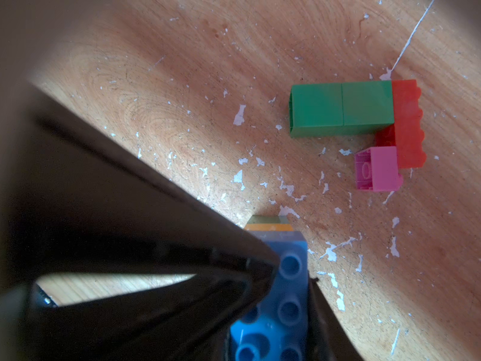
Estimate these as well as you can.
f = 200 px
Q1. Scanning the camera image from right to left, does the green brick at (333, 109) show up earlier than the gripper?
1) no
2) yes
A1. 2

Q2. Which of the blue lego brick at (268, 334) or the green brick at (333, 109) has the larger y coordinate if y increases upward in the image?
1) the green brick
2) the blue lego brick
A2. 1

Q3. If the robot must leave behind whichever item appears nearer the top of the photo, which of the green brick at (333, 109) or the blue lego brick at (268, 334) does it take?
1) the blue lego brick
2) the green brick
A3. 1

